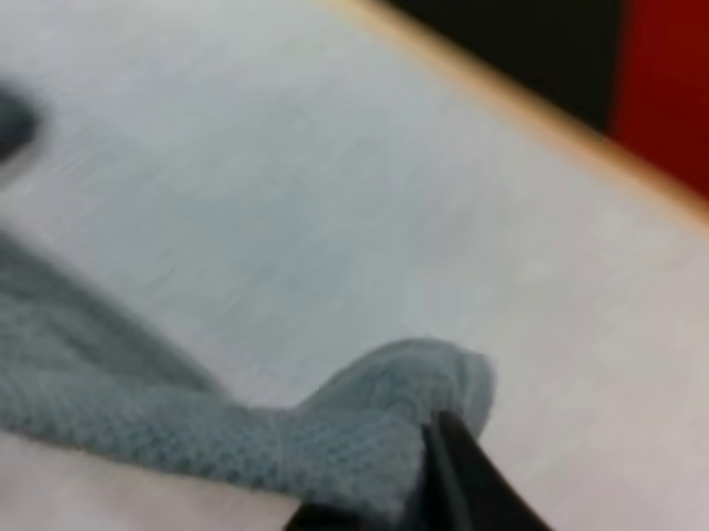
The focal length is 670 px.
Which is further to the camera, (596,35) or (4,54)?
(596,35)

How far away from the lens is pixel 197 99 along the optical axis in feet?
1.939

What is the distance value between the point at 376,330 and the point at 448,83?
0.276m

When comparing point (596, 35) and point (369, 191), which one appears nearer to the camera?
point (369, 191)

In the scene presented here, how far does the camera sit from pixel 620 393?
0.536 metres

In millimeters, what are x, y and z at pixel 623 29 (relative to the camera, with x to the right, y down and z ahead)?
(314, -298, 821)

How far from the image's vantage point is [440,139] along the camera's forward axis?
62.4 centimetres

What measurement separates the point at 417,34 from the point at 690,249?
0.334 metres

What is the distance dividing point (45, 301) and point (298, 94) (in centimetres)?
28.6

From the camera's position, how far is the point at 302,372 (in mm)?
498

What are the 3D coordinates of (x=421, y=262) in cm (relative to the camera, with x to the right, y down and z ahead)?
(4.9, -1.1, 56.0)

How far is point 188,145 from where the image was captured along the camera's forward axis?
0.567m

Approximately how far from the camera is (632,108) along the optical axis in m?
0.895

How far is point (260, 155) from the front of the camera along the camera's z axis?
0.577 meters

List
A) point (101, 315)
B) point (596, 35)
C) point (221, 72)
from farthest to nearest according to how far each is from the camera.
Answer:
point (596, 35), point (221, 72), point (101, 315)

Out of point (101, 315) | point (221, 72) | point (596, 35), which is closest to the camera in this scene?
point (101, 315)

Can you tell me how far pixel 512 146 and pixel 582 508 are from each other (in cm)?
32.5

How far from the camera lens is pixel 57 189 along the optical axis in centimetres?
52.4

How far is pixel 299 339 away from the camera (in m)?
0.509

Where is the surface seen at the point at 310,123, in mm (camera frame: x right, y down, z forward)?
(-46, -137, 604)

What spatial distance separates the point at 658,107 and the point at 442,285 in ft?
1.657

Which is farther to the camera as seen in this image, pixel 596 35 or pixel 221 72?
pixel 596 35

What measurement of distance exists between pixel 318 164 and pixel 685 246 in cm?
33.9
